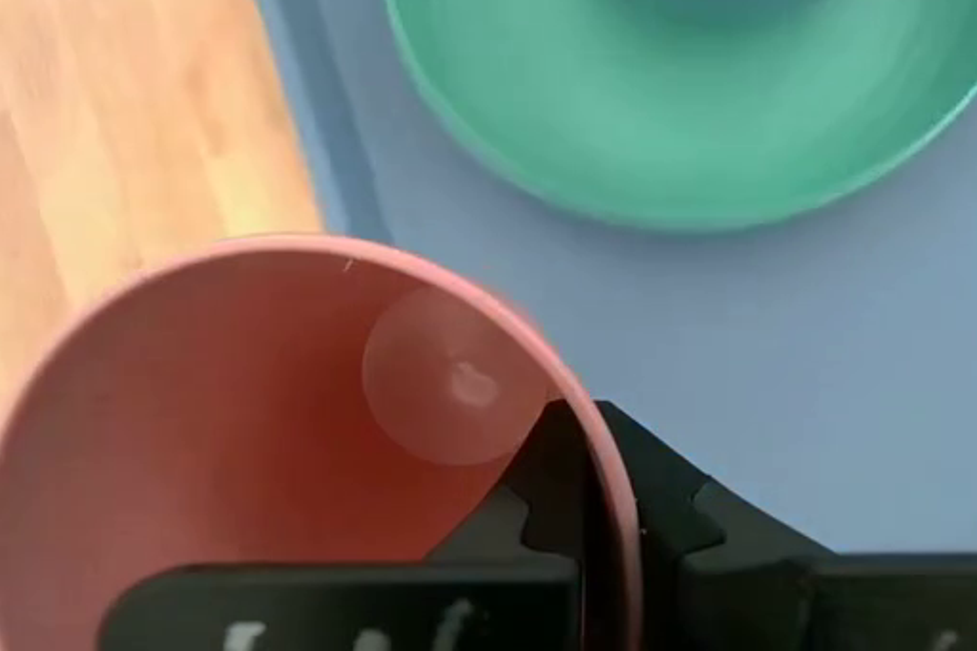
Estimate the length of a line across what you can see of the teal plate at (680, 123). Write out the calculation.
Physical size ≈ 18.8 cm
Opposite edges: (426, 97), (970, 97)
Apparent size = 970 - 426 = 544 px
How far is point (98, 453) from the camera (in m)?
0.10
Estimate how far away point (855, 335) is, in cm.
23.5
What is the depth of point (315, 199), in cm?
26.4
